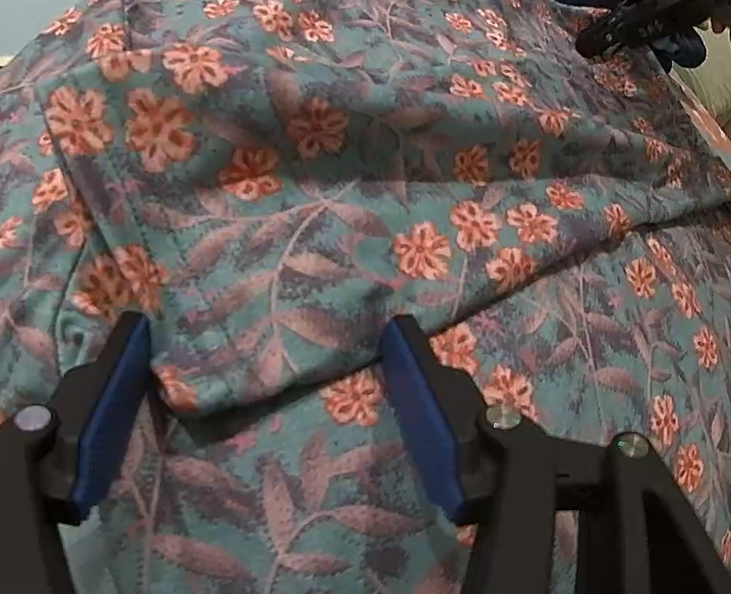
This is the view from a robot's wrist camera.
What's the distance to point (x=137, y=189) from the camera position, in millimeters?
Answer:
113 millimeters
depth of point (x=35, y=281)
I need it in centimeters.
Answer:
10.4 centimeters
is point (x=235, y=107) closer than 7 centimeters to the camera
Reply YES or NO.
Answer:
NO
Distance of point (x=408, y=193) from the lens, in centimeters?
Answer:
14.4 centimeters
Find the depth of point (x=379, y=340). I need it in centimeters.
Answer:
12.0 centimeters
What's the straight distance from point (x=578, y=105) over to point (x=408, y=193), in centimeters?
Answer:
14.6 centimeters
